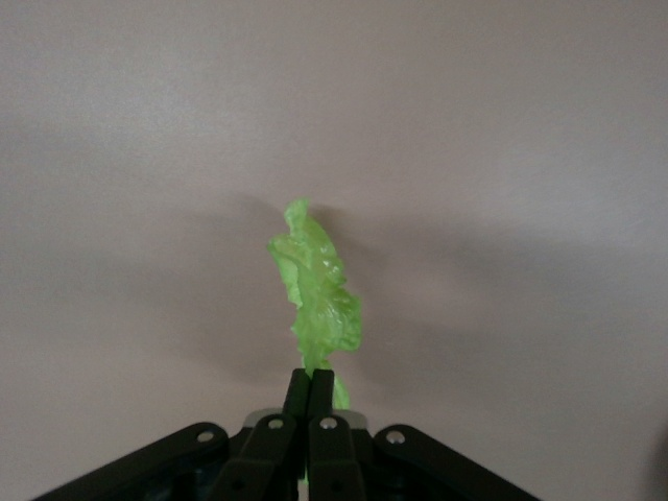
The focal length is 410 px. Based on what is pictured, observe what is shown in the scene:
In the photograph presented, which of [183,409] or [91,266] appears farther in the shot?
[183,409]

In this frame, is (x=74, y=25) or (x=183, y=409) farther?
(x=183, y=409)

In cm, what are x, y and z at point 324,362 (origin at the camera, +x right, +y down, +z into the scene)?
(-0.6, 4.6, 17.2)

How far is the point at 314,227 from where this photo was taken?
190mm

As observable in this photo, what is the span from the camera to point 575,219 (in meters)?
0.288

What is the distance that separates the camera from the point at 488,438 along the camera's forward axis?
0.320 m

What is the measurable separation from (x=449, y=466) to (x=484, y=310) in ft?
0.716

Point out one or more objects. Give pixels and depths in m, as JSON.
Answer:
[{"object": "leaf", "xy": [316, 288], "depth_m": 0.171}]

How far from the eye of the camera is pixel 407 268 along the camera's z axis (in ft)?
0.957

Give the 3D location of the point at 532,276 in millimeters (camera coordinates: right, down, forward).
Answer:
(143, 15, 296)

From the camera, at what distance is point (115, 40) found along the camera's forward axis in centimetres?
25.7

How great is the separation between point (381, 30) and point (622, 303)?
263 millimetres

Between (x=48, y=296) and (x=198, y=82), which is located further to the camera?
(x=48, y=296)

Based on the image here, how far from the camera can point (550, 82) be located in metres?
0.270

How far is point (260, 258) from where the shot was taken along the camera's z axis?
0.286m

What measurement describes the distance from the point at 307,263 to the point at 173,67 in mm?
179

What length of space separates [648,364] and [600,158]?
0.167 m

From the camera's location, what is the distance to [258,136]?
0.889ft
